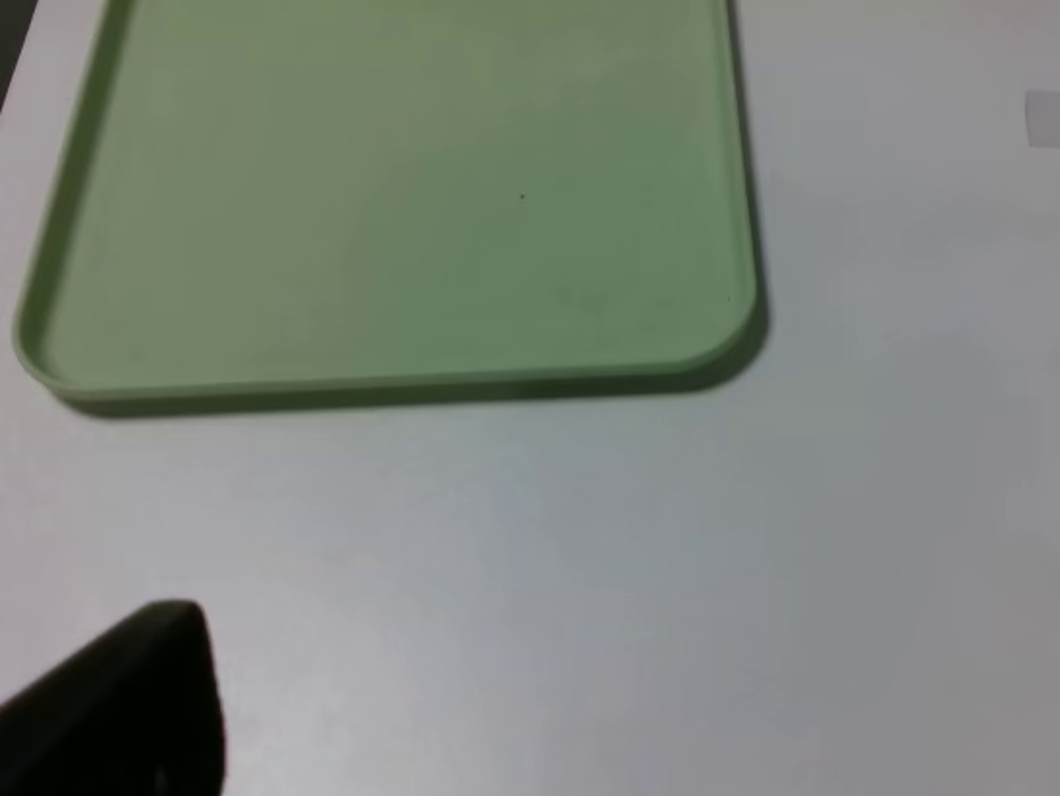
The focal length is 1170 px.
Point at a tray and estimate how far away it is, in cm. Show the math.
Position in the image: (418, 155)
Edge pixels: (63, 162), (742, 149)
Span in pixels = √((742 - 63)² + (162 - 149)²) = 679 px
Physical span ≈ 27.6 cm
Depth = focal length × physical span / span in pixels = 1170 × 27.6 / 679 = 47.6 cm
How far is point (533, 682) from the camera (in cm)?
35.6
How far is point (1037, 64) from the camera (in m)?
0.49
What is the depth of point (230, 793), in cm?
34.1
